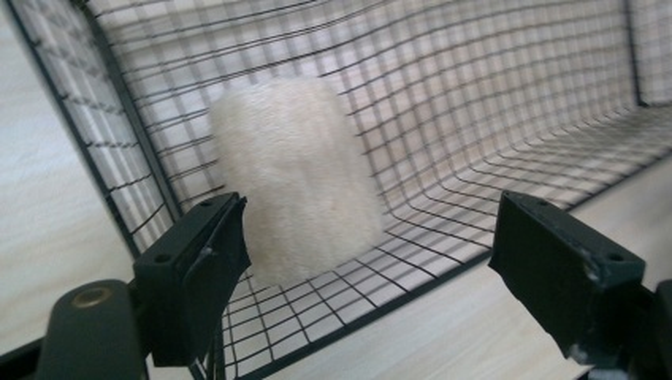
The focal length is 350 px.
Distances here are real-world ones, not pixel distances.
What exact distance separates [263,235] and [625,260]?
10.7 cm

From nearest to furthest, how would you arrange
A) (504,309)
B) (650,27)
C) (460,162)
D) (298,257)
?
(298,257) < (460,162) < (504,309) < (650,27)

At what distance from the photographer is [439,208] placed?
228mm

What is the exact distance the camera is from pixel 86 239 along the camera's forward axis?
0.160 meters

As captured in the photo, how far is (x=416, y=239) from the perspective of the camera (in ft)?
0.735

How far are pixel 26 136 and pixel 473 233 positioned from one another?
253 millimetres

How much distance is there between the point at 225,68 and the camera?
0.571 ft

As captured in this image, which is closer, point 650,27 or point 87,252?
point 87,252

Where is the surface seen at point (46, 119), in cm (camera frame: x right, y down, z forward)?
(-12.8, -3.1, 15.0)

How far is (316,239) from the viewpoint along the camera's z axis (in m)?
0.131

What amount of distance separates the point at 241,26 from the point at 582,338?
0.601 feet

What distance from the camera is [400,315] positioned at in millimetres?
226

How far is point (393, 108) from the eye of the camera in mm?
210

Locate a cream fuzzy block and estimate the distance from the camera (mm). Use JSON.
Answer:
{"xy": [294, 182], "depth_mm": 131}

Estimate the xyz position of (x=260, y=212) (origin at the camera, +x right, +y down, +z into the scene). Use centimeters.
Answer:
(-2.9, 0.9, 13.2)

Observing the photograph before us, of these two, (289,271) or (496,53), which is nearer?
(289,271)

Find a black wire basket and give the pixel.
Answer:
(476, 95)

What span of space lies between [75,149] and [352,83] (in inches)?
5.61

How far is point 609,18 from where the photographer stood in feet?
0.871
